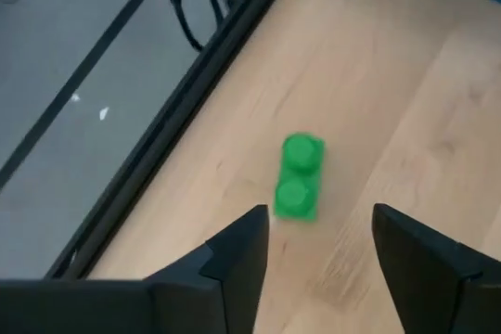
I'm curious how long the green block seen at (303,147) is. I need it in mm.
Best guess, 59 mm.
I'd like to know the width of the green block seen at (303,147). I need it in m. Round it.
About 0.03 m.
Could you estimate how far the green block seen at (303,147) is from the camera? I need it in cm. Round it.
Looks like 21 cm.
